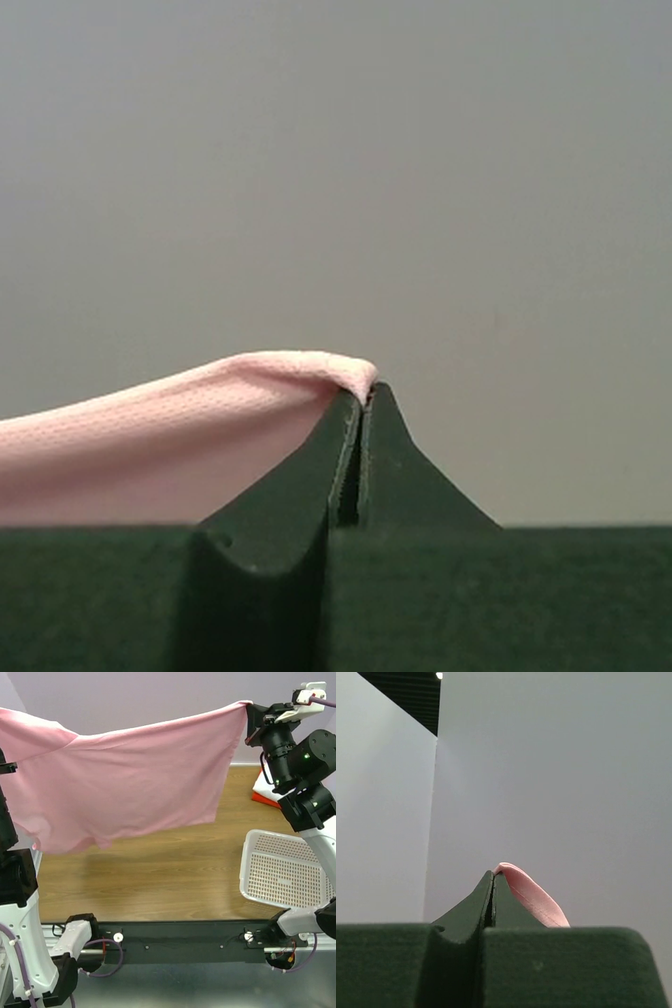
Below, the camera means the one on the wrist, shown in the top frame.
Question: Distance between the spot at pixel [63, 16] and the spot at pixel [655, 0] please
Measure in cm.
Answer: about 45.8 centimeters

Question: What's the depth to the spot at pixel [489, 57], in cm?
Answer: about 50.5 centimeters

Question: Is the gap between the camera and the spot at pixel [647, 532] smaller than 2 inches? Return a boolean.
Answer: true

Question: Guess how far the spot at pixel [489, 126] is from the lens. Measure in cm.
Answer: about 53.2 centimeters

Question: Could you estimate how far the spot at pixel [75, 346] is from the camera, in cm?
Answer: about 82.9 centimeters

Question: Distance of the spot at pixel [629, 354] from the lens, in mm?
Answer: about 592 millimeters

